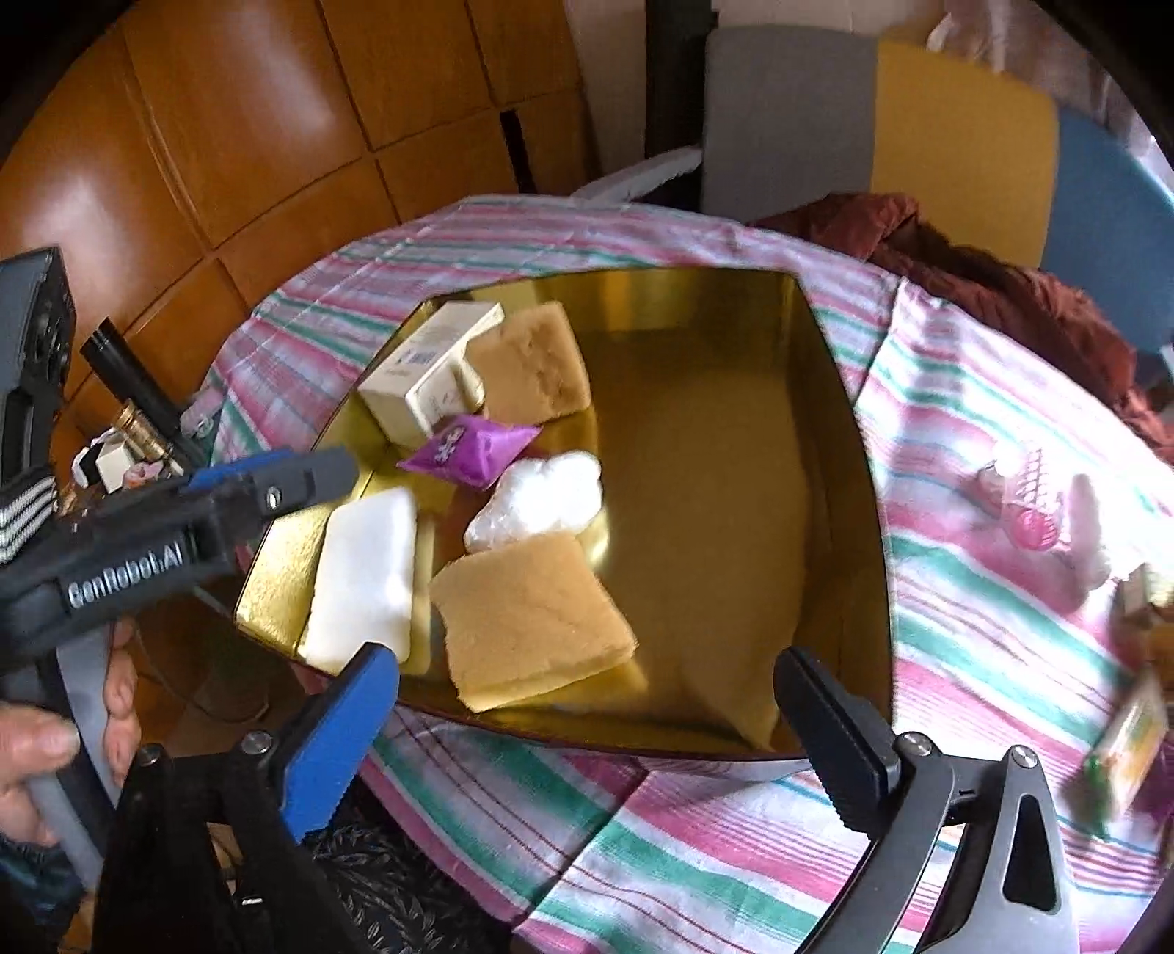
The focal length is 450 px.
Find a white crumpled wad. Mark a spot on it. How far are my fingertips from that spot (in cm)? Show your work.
Where the fingertips would meet: at (587, 637), depth ≈ 12.9 cm
White crumpled wad: at (539, 500), depth ≈ 18.7 cm
Ahead = object depth - fingertip depth = 18.7 - 12.9 = 5.8 cm
Right of the fingertips ≈ -2.0 cm
Down from the fingertips ≈ -4.2 cm
Distance = √(ahead² + right² + down²) = √(5.8² + (-2.0)² + (-4.2)²) = 7.4 cm
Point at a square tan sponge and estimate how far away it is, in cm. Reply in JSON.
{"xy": [529, 616], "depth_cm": 15.1}
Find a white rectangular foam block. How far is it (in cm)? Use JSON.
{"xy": [364, 579], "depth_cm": 20.0}
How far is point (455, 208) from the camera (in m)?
0.632
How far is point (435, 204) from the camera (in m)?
0.823
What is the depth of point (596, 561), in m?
0.209
